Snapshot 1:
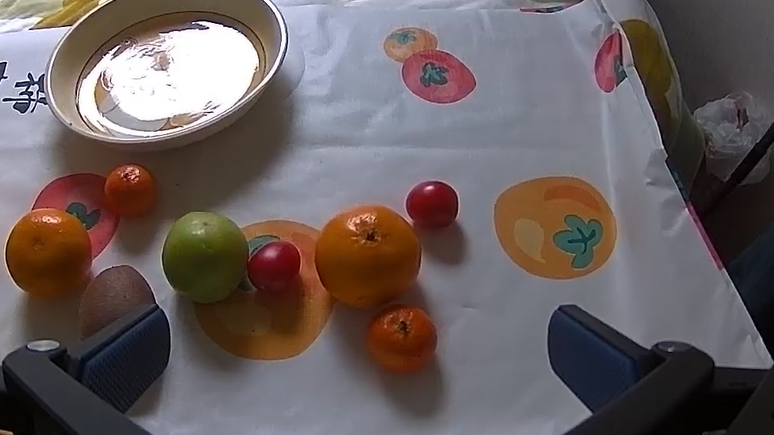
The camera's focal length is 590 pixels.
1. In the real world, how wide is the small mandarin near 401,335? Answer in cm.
roughly 3.9 cm
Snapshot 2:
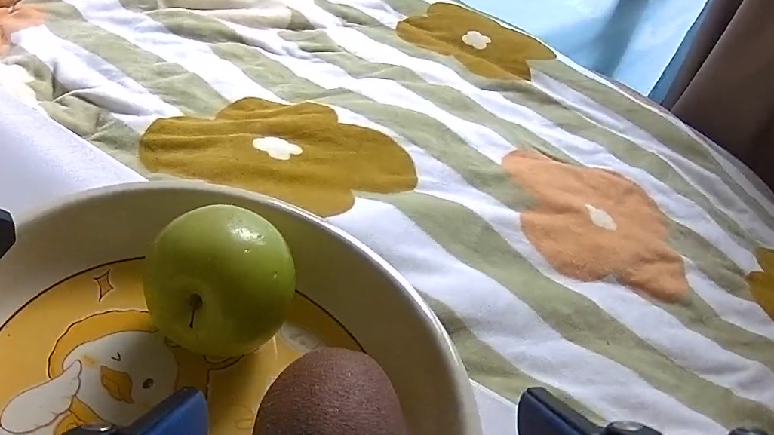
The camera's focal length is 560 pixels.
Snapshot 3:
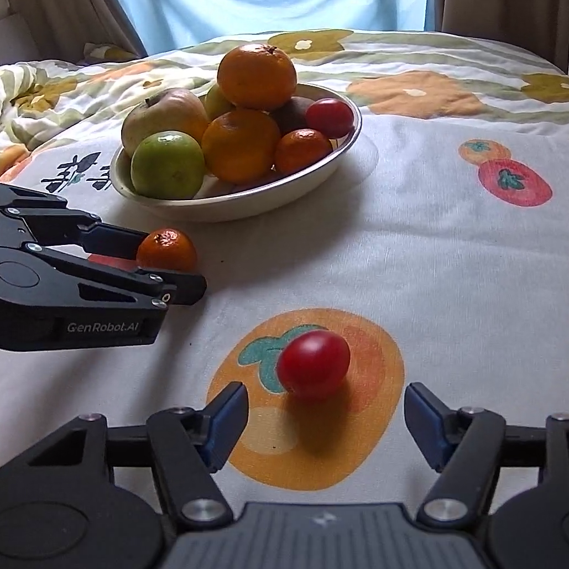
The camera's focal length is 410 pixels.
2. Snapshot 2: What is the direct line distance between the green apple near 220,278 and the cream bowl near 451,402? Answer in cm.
roughly 8.8 cm
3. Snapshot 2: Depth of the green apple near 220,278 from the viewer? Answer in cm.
roughly 18.1 cm
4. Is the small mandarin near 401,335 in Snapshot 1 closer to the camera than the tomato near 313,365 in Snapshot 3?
no
